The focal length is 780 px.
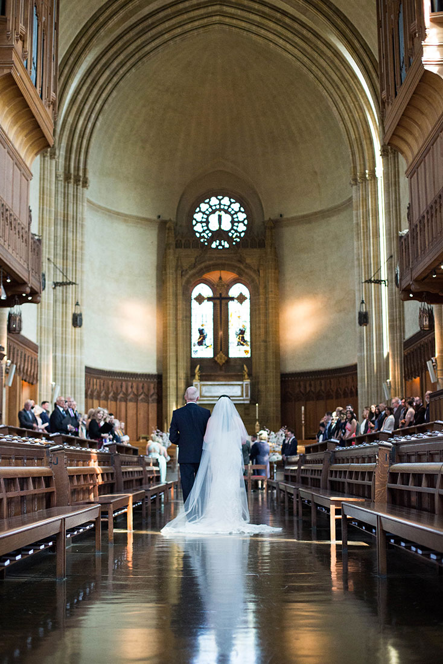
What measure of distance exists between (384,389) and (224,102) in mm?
12825

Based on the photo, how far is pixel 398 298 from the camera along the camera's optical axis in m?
21.5

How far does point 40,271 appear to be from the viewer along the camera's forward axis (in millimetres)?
15422

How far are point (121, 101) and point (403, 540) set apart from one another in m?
23.9

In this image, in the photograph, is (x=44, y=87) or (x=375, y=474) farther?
(x=44, y=87)

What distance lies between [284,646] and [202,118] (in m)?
27.6

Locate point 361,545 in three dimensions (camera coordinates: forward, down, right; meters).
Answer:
(6.95, 1.91, 1.25)

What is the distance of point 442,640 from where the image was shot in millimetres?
3148

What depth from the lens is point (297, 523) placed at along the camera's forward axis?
9.21 metres

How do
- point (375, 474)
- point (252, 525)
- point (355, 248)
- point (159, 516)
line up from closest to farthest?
1. point (375, 474)
2. point (252, 525)
3. point (159, 516)
4. point (355, 248)

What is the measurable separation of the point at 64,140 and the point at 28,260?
36.2ft

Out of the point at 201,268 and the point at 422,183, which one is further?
the point at 201,268

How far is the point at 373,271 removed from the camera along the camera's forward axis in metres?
23.5

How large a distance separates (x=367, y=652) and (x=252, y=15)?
2444 cm

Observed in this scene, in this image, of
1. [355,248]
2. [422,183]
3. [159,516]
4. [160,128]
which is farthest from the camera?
[160,128]

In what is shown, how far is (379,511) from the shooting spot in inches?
194

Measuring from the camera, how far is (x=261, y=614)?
12.3 ft

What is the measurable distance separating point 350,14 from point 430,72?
504 inches

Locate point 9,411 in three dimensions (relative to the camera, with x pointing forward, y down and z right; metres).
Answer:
(19.62, 2.01, -5.34)

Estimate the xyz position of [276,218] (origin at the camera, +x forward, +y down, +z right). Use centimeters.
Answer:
(2980, -437, 212)

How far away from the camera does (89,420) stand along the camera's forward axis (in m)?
16.2

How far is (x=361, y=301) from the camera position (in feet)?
78.2

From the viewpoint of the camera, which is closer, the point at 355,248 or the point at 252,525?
the point at 252,525
